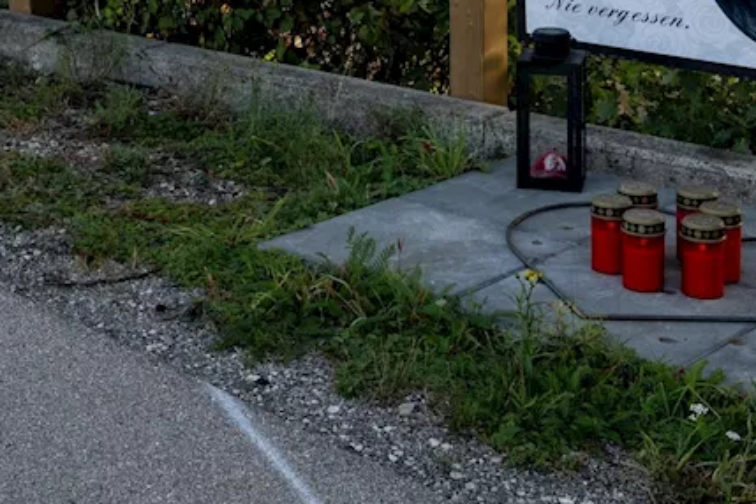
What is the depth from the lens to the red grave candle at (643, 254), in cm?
484.4
